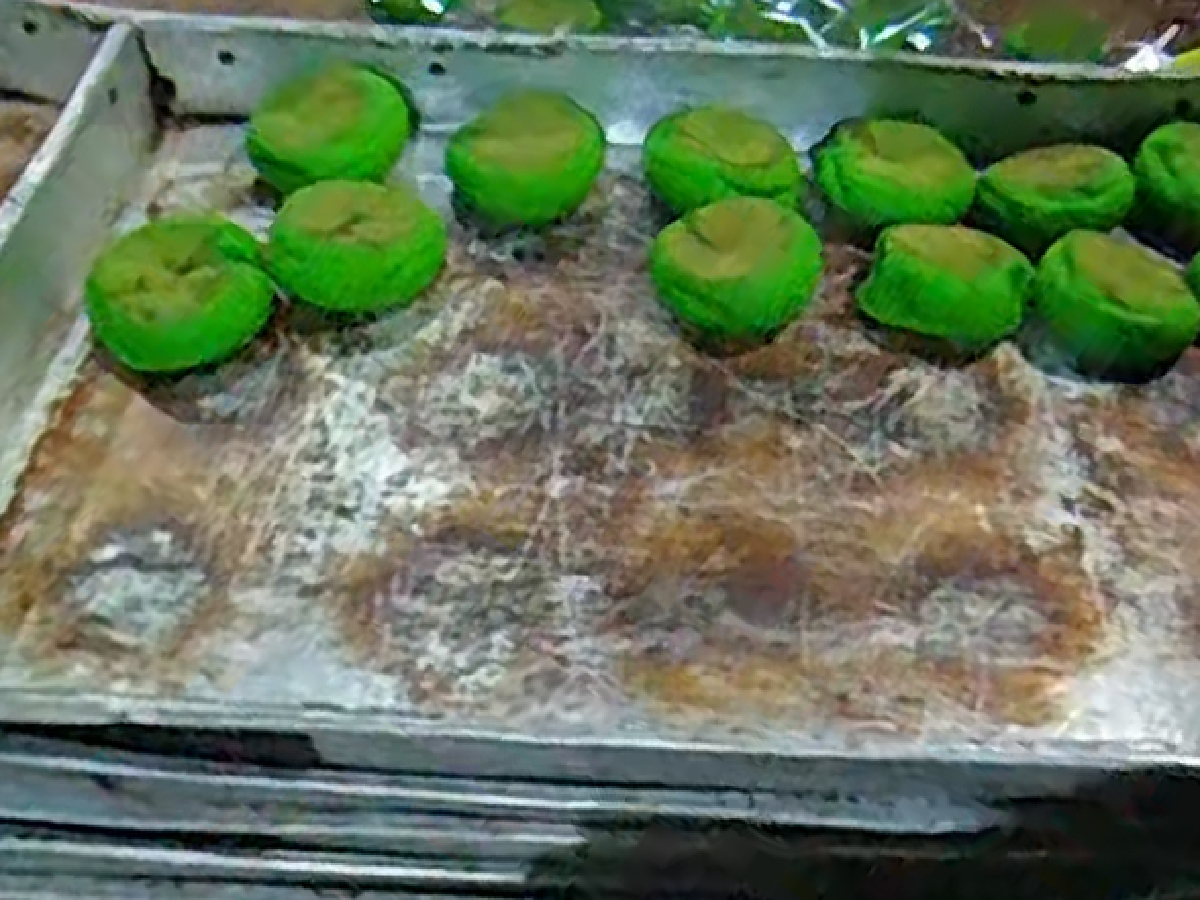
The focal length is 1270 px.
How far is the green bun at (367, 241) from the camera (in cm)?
59.8
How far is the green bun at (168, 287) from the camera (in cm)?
57.1
